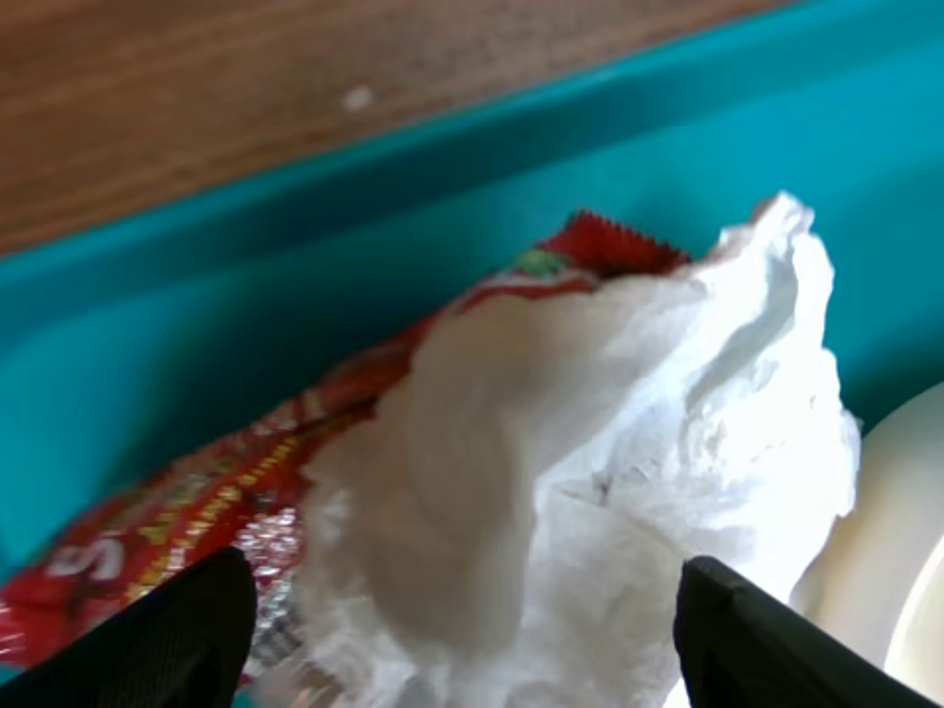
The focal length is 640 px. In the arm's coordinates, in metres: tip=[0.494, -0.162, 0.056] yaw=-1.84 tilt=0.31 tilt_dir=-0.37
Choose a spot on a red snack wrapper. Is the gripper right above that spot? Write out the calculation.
Red snack wrapper: pixel (219, 502)
Going straight down, the gripper lands at: (461, 571)
Offset right in the image ≈ -0.043 m
Offset up in the image ≈ 0.005 m
Image right, in the arm's axes = (cos(yaw), sin(yaw)) = (cos(-1.84), sin(-1.84)) = (-0.266, -0.964)
Image up, in the arm's axes = (-sin(yaw), cos(yaw)) = (0.964, -0.266)
Move = offset right · image right + offset up · image up = -0.043 · (-0.266, -0.964) + 0.005 · (0.964, -0.266) = (0.016, 0.040) m
Goal = tip + move = (0.494, -0.162) + (0.016, 0.040) = (0.510, -0.122) m
Distance to move = √(0.016² + 0.040²) = 0.043 m
Lined up (within 0.02 m)? 0.043 ≥ 0.02, so no
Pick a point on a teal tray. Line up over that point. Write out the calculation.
Teal tray: pixel (101, 351)
Going straight down, the gripper lands at: (461, 571)
Offset right in the image ≈ -0.079 m
Offset up in the image ≈ 0.028 m
Image right, in the arm's axes = (cos(yaw), sin(yaw)) = (cos(-1.84), sin(-1.84)) = (-0.266, -0.964)
Image up, in the arm's axes = (-sin(yaw), cos(yaw)) = (0.964, -0.266)
Move = offset right · image right + offset up · image up = -0.079 · (-0.266, -0.964) + 0.028 · (0.964, -0.266) = (0.048, 0.069) m
Goal = tip + move = (0.494, -0.162) + (0.048, 0.069) = (0.542, -0.093) m
Distance to move = √(0.048² + 0.069²) = 0.084 m
Already lined up (within 0.02 m)? 0.084 ≥ 0.02, so no
